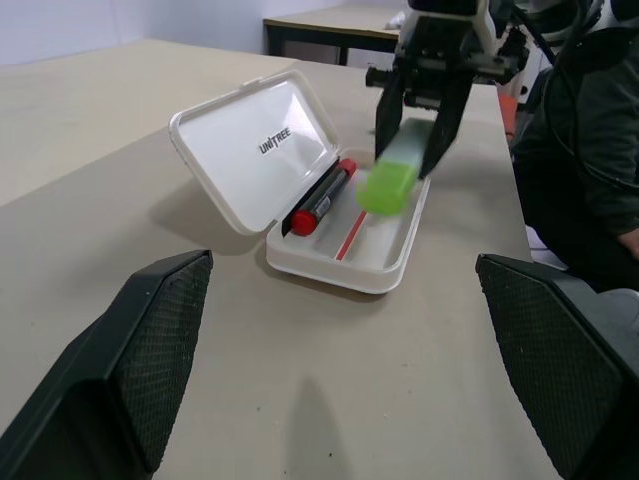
1. What is the depth value of the open pencil case at column 344, row 245 (centimetres)? Round it.
27
2. What is the depth value of the green marker at column 389, row 176 (centimetres)? Round it.
25
3. What is the depth value of pixel column 196, row 286 (centimetres)? Round it.
9
